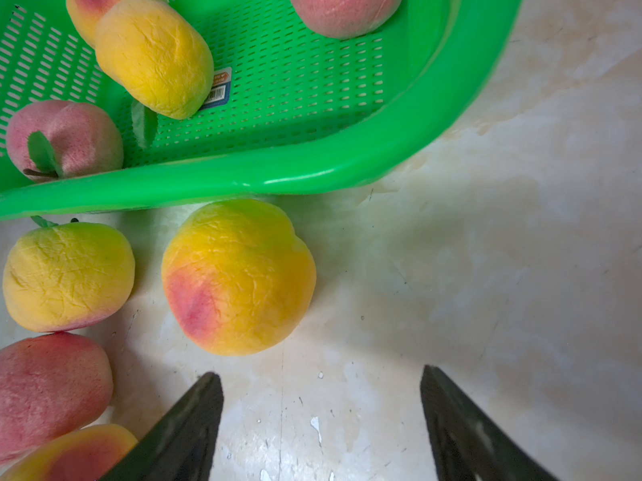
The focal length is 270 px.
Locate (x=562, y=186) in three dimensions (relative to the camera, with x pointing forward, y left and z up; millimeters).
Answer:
(136, -122, 25)

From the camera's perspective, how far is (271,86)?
21.8 centimetres

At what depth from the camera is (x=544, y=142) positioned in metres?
0.142

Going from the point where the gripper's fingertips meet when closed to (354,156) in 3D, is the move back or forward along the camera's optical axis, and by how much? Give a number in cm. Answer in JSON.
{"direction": "back", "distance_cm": 1.8}

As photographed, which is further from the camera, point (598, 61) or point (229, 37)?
point (229, 37)

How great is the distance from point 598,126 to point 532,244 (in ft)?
0.213

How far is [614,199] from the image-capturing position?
0.419 feet

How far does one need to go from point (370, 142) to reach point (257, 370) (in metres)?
0.157

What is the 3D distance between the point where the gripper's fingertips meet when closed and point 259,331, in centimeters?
4.2

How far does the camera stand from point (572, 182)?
13.5 cm

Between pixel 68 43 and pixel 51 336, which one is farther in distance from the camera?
pixel 68 43

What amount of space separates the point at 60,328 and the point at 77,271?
45 millimetres

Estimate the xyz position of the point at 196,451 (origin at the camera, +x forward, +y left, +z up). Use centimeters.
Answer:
(7.9, 3.5, -5.6)

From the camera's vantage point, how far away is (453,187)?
0.507ft

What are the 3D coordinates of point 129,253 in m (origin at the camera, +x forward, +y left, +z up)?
(0.213, 0.151, -0.009)

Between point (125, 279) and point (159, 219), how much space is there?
55 millimetres

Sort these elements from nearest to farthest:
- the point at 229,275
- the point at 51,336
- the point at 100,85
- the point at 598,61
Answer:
the point at 229,275, the point at 598,61, the point at 51,336, the point at 100,85

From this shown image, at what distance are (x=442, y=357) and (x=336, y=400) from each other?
6.4cm

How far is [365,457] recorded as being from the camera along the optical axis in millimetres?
148

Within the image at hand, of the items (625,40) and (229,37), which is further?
(229,37)

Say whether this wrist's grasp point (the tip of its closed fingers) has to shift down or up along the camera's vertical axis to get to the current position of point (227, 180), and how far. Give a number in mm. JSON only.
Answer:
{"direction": "up", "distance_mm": 67}

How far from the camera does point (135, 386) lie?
21.2 cm

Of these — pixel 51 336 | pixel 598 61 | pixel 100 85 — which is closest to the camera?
pixel 598 61

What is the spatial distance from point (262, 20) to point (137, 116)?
141 mm

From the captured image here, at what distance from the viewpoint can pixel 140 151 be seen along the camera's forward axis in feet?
0.837

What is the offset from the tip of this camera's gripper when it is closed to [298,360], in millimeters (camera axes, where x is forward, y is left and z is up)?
(74, 15, -21)

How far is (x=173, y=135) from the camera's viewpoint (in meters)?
0.245
